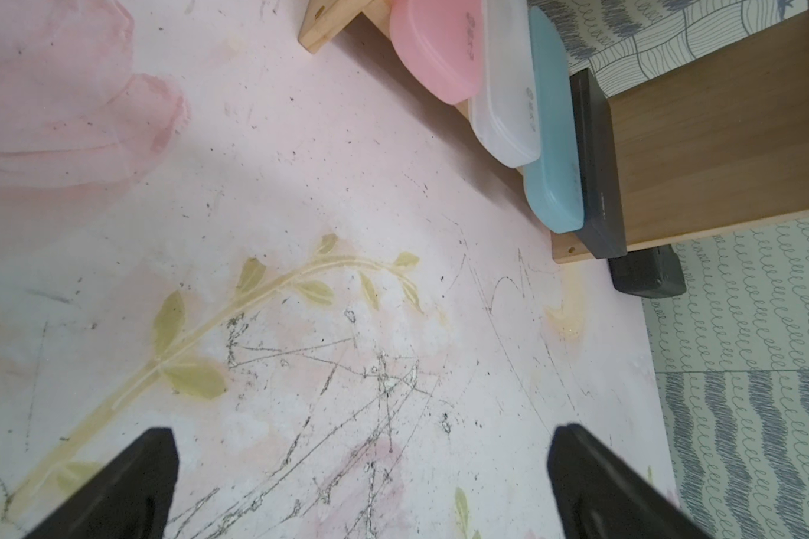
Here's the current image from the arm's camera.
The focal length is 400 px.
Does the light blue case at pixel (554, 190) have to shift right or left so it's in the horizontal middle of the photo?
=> left
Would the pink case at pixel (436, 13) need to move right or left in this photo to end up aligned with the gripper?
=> left
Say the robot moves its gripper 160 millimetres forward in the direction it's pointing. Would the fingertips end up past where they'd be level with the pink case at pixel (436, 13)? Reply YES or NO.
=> NO
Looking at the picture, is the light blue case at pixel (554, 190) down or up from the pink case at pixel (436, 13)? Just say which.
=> down
